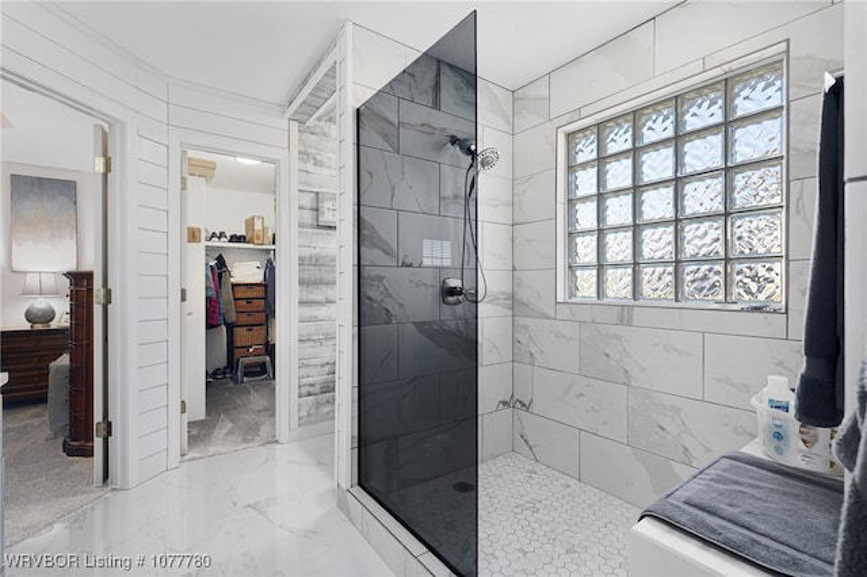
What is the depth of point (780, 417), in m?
1.376
